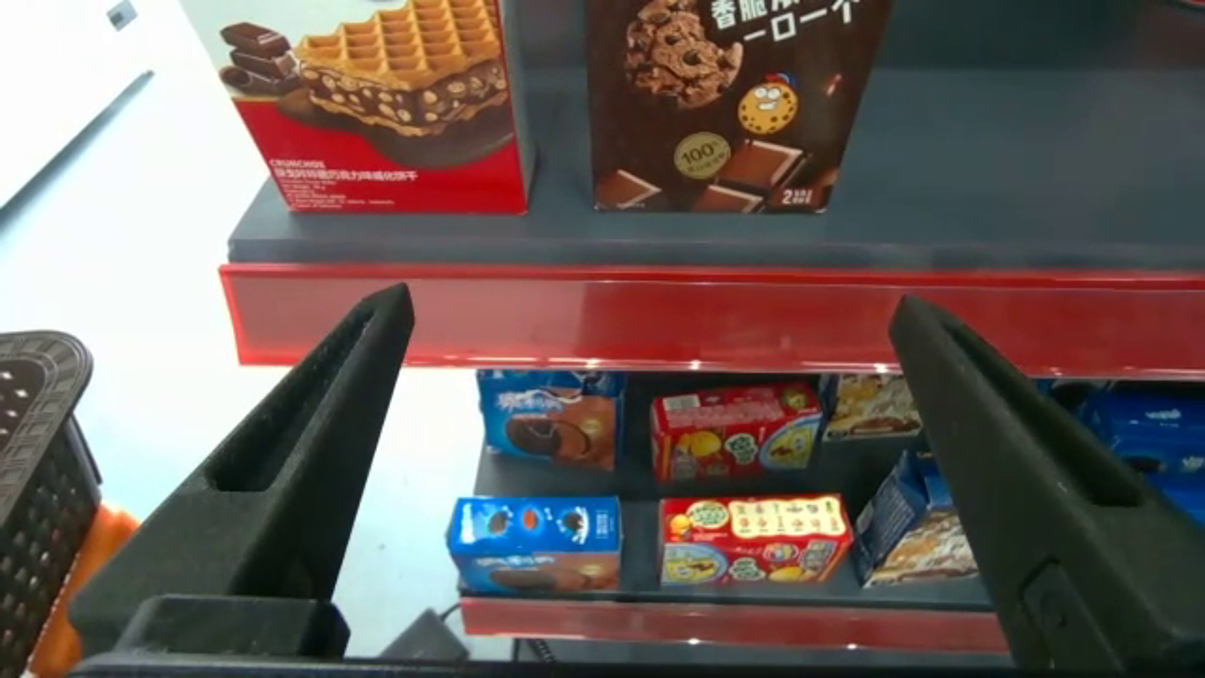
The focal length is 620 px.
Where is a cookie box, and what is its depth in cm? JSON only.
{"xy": [533, 545], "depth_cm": 47.5}
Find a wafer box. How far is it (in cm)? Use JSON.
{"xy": [373, 87], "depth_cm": 20.3}
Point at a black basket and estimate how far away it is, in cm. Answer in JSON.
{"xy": [48, 468], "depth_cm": 26.3}
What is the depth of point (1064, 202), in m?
0.241
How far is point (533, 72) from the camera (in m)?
0.305
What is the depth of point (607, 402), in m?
0.562
